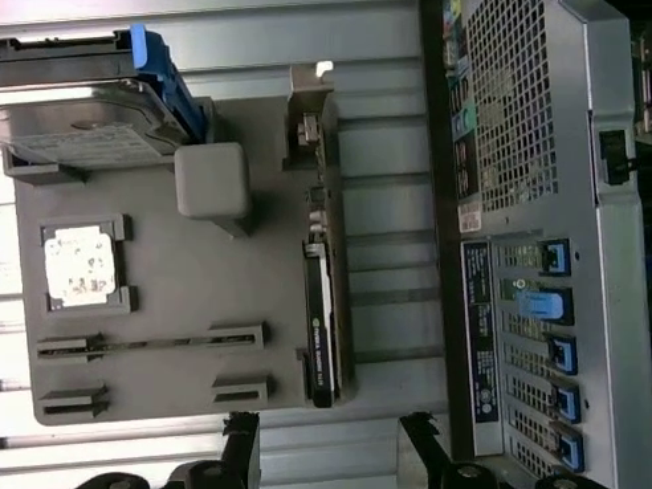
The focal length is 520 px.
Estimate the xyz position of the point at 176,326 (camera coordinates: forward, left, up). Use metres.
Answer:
(0.342, 0.100, -0.055)

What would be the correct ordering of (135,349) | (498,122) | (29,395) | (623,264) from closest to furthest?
(623,264), (498,122), (135,349), (29,395)

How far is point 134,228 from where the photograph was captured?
343 millimetres

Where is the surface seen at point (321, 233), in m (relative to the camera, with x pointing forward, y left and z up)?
(0.284, 0.003, 0.006)

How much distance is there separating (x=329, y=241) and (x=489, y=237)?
0.328 ft

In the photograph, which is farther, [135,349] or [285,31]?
[285,31]

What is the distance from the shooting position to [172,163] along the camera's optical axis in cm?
33.6

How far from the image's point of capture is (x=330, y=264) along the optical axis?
0.277m

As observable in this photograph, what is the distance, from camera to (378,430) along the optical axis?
1.160 feet

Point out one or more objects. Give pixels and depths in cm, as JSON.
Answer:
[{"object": "small square silver-topped chip", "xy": [80, 269], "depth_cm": 32.4}, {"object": "computer case", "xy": [526, 110], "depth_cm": 24.5}, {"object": "hard drive", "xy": [52, 115], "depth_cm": 21.9}, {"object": "ribbed aluminium table", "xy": [196, 36], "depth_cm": 35.7}, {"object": "tray", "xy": [164, 387], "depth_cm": 33.8}, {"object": "gpu", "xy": [321, 308], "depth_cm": 27.4}]

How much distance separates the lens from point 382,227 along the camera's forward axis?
1.180 ft

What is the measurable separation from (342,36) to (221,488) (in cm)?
32.8

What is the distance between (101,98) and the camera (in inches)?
8.14

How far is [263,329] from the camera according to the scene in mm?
347

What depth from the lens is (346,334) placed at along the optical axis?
0.346 m

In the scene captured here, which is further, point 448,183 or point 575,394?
point 448,183

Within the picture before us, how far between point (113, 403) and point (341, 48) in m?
0.284

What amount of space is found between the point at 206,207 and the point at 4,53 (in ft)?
0.319
